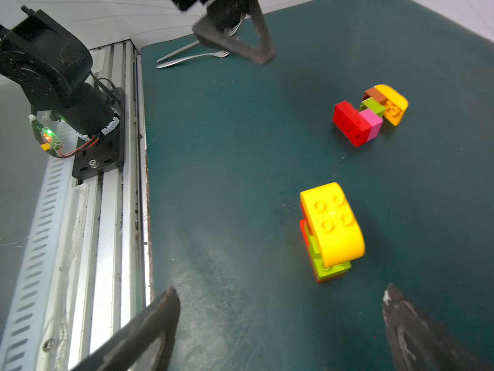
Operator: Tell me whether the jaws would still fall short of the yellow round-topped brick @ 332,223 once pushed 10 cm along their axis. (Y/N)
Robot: N
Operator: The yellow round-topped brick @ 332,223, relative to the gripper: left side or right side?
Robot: right
